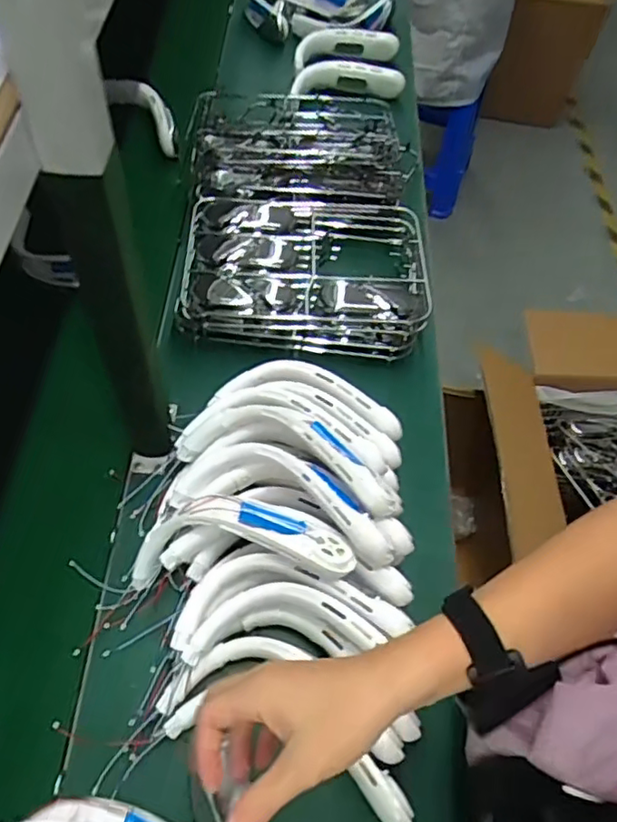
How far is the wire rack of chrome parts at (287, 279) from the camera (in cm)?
86.1
